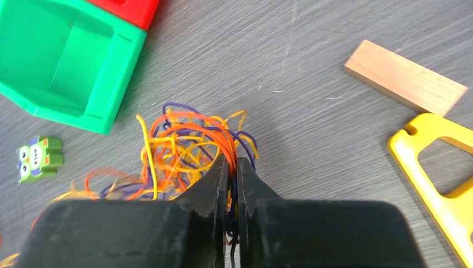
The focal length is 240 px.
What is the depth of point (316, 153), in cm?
20.3
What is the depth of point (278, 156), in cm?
21.5
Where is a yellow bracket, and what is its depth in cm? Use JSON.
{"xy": [450, 206], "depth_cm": 15.3}
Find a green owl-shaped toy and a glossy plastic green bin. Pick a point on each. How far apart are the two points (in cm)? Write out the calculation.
Green owl-shaped toy: pixel (40, 156), depth ≈ 31.5 cm
Glossy plastic green bin: pixel (71, 47), depth ≈ 34.0 cm
Difference in the image plane ≈ 15.5 cm
Depth difference = 34.0 - 31.5 = 2.5 cm
Total distance = sqrt(difference in the image plane^2 + depth difference^2) = sqrt(15.5^2 + 2.5^2) = 15.7 cm
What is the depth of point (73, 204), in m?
0.034
